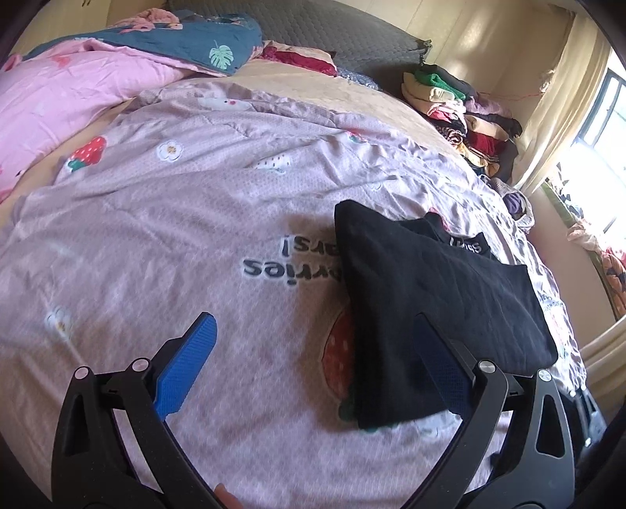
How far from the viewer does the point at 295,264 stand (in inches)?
8.50

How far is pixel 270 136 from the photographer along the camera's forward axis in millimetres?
353

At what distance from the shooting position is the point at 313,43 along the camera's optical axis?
1261 millimetres

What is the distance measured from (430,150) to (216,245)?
2.074 feet

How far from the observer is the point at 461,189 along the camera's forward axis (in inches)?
21.26

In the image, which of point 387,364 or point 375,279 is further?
point 375,279

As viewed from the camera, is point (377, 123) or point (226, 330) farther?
point (377, 123)

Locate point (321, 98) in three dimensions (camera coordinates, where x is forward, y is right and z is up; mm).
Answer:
(706, 31, 516)

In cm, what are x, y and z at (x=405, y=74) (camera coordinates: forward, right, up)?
(142.7, 73.5, 137.5)

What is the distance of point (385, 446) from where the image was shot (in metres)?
0.131

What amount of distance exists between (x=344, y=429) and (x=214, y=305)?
0.133 metres

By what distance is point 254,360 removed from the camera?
0.498 feet

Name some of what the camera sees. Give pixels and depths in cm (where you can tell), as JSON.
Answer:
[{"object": "pink blanket", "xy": [70, 90]}, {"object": "black garment", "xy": [430, 297], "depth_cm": 21.6}, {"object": "pink strawberry-print quilt", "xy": [156, 235], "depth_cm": 17.8}]

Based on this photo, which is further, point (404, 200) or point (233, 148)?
point (404, 200)

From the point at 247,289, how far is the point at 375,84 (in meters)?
1.799

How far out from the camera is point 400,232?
255 millimetres

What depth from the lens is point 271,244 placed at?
0.219m

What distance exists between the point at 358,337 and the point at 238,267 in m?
0.111
